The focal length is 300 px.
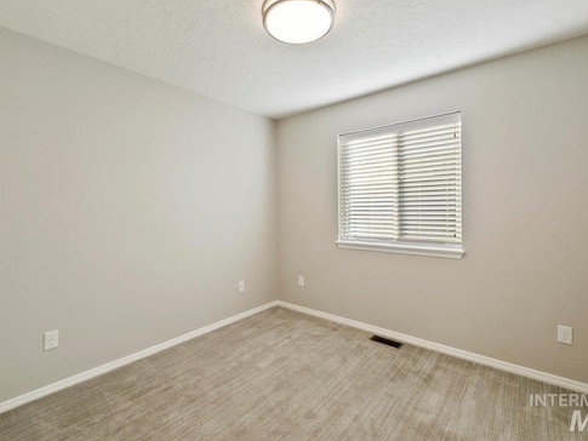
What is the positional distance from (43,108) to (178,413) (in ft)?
7.32

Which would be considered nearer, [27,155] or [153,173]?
[27,155]

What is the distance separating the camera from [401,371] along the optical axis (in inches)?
94.7

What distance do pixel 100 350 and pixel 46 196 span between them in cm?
124

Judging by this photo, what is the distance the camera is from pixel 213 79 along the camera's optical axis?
2645 mm

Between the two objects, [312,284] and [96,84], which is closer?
[96,84]

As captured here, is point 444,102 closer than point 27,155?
No

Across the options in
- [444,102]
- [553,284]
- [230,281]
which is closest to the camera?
[553,284]

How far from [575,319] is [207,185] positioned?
125 inches

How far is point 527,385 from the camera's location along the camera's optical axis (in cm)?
219

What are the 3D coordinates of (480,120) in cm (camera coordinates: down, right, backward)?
(-82, 152, -243)

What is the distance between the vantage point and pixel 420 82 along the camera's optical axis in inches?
107

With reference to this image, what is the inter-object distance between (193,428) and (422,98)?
3.07m

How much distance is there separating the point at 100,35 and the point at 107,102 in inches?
20.5

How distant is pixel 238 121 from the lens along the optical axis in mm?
3406

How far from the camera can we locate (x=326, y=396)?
2.10 metres

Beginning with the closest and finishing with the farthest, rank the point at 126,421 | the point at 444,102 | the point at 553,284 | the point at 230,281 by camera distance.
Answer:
the point at 126,421, the point at 553,284, the point at 444,102, the point at 230,281

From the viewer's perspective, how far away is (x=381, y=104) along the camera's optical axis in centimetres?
299

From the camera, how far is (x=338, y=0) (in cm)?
165

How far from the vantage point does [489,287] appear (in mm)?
2449

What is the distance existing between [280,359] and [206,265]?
120 centimetres

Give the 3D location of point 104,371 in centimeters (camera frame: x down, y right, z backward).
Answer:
(117, -148, -238)

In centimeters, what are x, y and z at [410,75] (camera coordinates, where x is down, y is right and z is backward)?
(-129, 103, -262)
